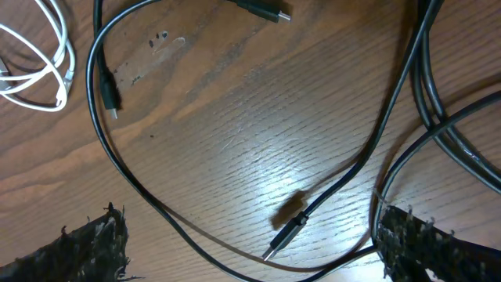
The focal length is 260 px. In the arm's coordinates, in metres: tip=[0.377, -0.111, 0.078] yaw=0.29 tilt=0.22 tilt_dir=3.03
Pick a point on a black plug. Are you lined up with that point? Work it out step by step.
Black plug: at (296, 223)
Where the gripper would land: (275, 148)
Offset right in the image: about 0.018 m
Offset up in the image: about -0.051 m
Image right, in the arm's axes = (cos(yaw), sin(yaw)) = (cos(0.29), sin(0.29)) = (0.958, 0.286)
Image up, in the arm's axes = (-sin(yaw), cos(yaw)) = (-0.286, 0.958)
Move = offset right * image right + offset up * image up = 0.018 * (0.958, 0.286) + (-0.051) * (-0.286, 0.958) = (0.032, -0.044) m
New position = tip + move = (0.377, -0.111) + (0.032, -0.044) = (0.409, -0.155) m
Distance to move = sqrt(0.032^2 + (-0.044)^2) = 0.054 m
Lined up (within 0.02 m)? 0.054 >= 0.02, so no
